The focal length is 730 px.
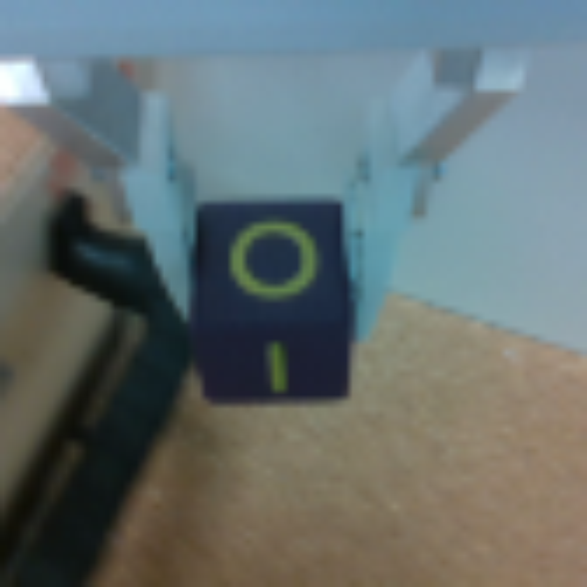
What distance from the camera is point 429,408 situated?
1.671 feet

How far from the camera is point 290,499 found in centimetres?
45.3

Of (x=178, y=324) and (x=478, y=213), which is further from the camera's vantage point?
(x=478, y=213)

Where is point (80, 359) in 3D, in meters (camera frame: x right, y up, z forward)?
(-0.121, -0.036, 0.405)

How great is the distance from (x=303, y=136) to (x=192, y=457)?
0.755 feet

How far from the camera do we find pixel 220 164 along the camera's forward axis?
539mm

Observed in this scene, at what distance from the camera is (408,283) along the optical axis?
559mm

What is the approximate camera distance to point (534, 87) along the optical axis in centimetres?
45.6

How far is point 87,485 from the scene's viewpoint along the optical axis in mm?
273

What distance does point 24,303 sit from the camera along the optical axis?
31.3cm

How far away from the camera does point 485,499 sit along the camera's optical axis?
18.79 inches

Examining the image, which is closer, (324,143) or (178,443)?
(178,443)

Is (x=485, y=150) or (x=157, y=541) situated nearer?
(x=157, y=541)

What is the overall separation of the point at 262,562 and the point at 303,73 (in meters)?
0.309

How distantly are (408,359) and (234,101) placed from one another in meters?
0.220

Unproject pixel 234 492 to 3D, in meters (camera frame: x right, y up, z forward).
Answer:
(-0.040, -0.121, 0.449)

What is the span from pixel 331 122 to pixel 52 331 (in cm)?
24.6

